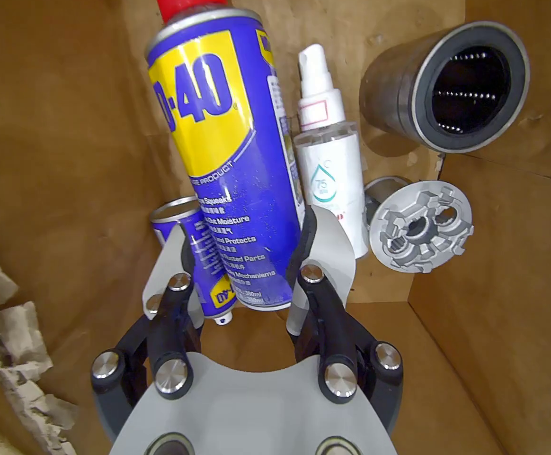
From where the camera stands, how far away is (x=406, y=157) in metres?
0.168

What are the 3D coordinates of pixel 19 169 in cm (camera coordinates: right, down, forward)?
(-9.9, -2.2, 7.7)

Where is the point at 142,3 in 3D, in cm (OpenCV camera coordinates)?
(-8.3, -14.0, 12.7)

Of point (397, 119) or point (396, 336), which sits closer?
point (397, 119)

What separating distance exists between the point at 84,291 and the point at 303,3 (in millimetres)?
198

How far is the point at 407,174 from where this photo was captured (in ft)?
0.575

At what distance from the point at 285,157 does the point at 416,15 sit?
12.4cm

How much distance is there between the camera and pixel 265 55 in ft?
0.334

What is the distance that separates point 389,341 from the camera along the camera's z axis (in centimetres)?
19.3

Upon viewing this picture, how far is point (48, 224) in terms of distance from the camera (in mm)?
89

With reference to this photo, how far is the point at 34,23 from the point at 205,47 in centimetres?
7.6

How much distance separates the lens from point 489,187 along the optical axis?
0.130 metres

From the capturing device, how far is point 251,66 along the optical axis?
0.098 metres

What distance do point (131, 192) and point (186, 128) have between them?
0.228ft

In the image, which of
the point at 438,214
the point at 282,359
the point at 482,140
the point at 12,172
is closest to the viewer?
the point at 12,172

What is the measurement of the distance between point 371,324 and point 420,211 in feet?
0.414

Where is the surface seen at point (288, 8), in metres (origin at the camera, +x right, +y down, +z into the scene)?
(0.007, -0.130, 0.128)

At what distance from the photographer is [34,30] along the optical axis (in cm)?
8.1

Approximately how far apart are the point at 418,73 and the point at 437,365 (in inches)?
7.66

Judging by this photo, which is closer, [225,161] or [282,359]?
[225,161]

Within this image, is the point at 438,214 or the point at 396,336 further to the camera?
the point at 396,336

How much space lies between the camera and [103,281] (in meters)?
0.117

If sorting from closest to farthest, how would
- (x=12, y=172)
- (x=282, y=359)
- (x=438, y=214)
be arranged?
(x=12, y=172) < (x=438, y=214) < (x=282, y=359)
